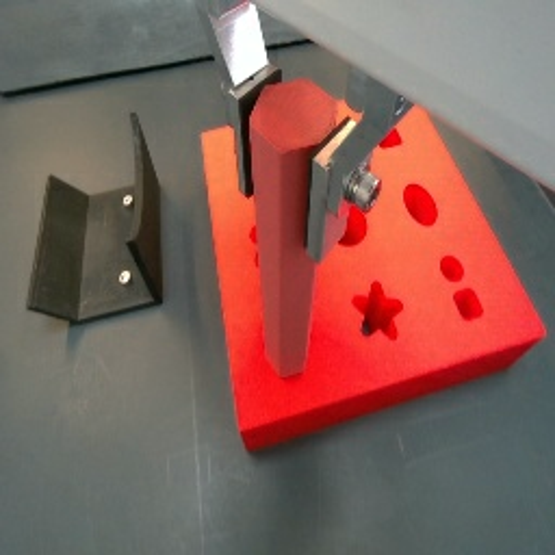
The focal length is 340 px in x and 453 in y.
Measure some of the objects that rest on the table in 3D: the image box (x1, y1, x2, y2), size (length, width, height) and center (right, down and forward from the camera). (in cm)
- black metal bracket: [28, 115, 163, 323]; [11.5, 10.8, 6.6]; [-16.7, -3.6, 31.2] cm

